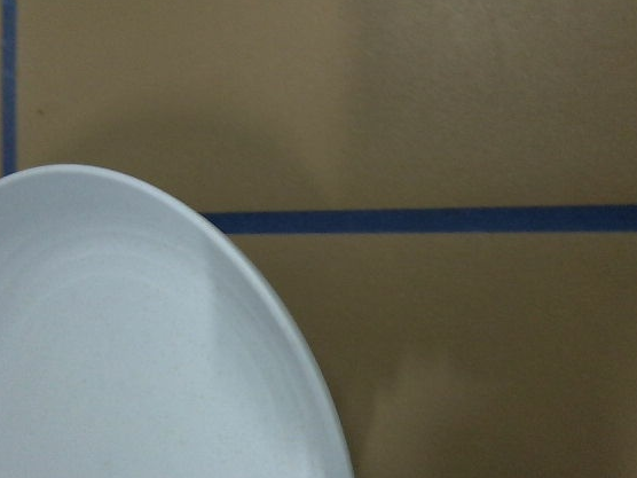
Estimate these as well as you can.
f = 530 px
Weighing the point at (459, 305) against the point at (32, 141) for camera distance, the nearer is the point at (459, 305).
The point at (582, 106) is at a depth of 7.9 in.
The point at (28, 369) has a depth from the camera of 8.7 in.
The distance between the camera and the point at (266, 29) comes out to 9.2 in.
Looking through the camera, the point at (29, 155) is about 10.4 in away.
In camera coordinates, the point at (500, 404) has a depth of 8.1 in.
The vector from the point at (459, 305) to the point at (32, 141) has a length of 8.6 in.
